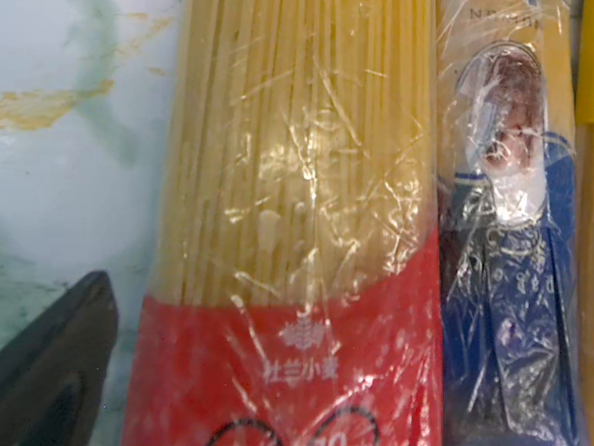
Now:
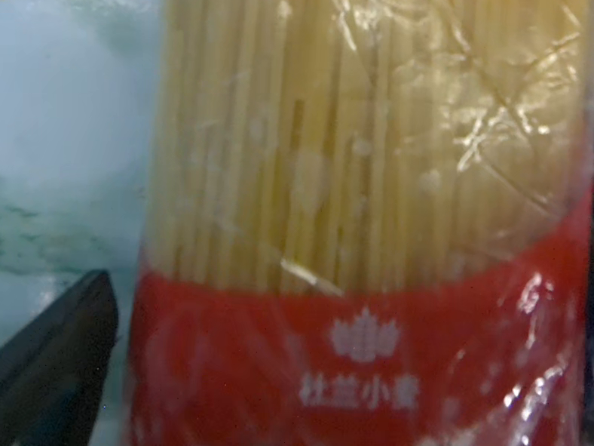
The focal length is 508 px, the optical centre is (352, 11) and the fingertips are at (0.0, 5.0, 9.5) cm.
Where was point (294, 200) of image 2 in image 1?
[260, 243]
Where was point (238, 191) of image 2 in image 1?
[225, 240]
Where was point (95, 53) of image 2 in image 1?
[107, 165]
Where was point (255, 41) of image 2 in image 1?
[237, 145]
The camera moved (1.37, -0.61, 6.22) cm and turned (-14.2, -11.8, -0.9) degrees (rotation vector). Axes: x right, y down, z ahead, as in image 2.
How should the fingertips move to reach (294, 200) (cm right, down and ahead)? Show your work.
Same point in image 1: (260, 243)
Lens distortion: small, but non-square pixels can throw off triangulation
Estimated depth ≈ 7.6 cm
Right of the camera ≈ -0.9 cm
Down from the camera ≈ 2.6 cm
From the fingertips = (right, down, depth) - fingertips = (-0.9, 2.6, 7.6) - (0.0, 5.0, 9.5) = (-0.9, -2.4, -1.9) cm
Would closing now pinch that exact spot? no
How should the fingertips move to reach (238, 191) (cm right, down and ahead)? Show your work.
Same point in image 1: (225, 240)
Lens distortion: small
With the camera's turn undone = (225, 240) rotated by (14.2, 11.8, 0.9) degrees = (336, 96)
Disparity in x = 336 - 238 = 98 px
Pixels from centre = 336 - 352 = -16 px
Depth = (focal length × move right - pixels from centre × move ahead) / disparity = (508 × 1.37 - (-16) × 6.22) / 98 = (695.96 - (-99.52)) / 98 = 795.48 / 98 = 8.1 cm
Right of the camera ≈ -1.8 cm
Down from the camera ≈ 2.7 cm
From the fingertips = (right, down, depth) - fingertips = (-1.8, 2.7, 8.1) - (0.0, 5.0, 9.5) = (-1.8, -2.3, -1.4) cm
Would closing now pinch that exact spot? no
